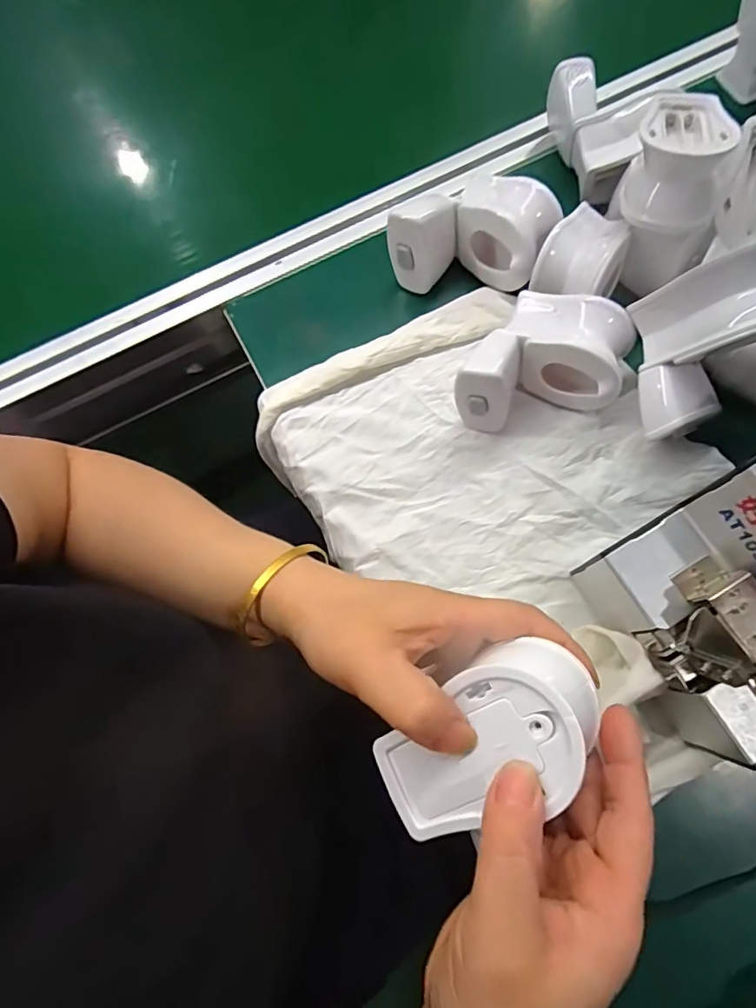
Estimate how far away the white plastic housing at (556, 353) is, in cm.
37.0
